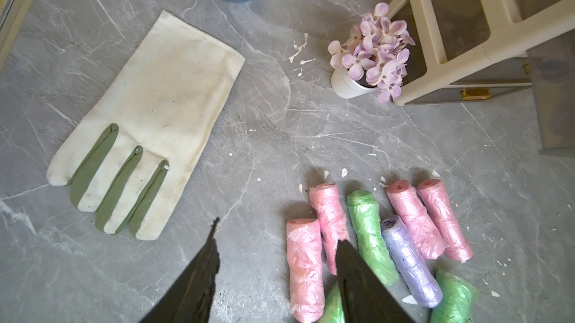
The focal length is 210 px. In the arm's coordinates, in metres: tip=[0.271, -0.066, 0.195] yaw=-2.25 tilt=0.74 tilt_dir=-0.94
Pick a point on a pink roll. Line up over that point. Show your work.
Pink roll: at (304, 266)
Where the gripper would land: (241, 210)
Error right in the image ≈ 0.072 m
Error up in the image ≈ -0.057 m
Image right, in the arm's axes = (cos(yaw), sin(yaw)) = (cos(-2.25), sin(-2.25)) = (-0.628, -0.778)
Image up, in the arm's axes = (-sin(yaw), cos(yaw)) = (0.778, -0.628)
Move = error right × image right + error up × image up = 0.072 × (-0.628, -0.778) + (-0.057) × (0.778, -0.628) = (-0.090, -0.020) m
Goal = tip + move = (0.271, -0.066) + (-0.090, -0.020) = (0.181, -0.086) m
Length of the move = √((-0.090)² + (-0.020)²) = 0.092 m
Lined up to begin with (within 0.02 m)? 0.092 ≥ 0.02, so no
